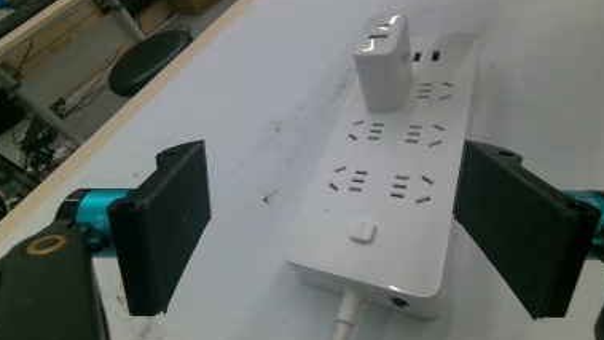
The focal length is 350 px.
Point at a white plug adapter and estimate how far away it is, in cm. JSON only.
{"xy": [381, 55], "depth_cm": 21.1}
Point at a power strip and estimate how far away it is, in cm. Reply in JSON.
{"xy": [370, 245], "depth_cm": 18.4}
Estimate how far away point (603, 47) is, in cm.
26.0
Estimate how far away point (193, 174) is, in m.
0.093
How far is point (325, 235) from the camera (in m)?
0.196
